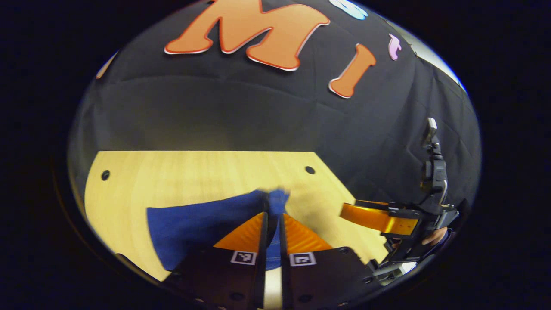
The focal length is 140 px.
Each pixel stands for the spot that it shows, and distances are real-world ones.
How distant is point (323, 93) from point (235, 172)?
422 mm

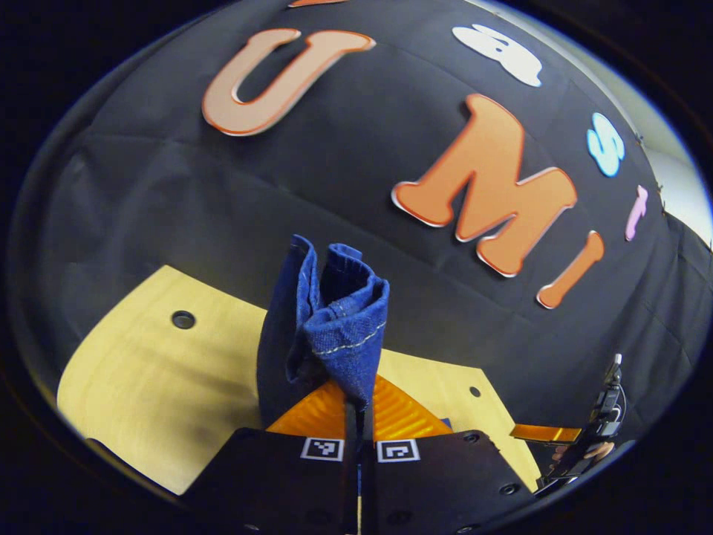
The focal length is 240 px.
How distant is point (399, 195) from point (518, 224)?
265 mm

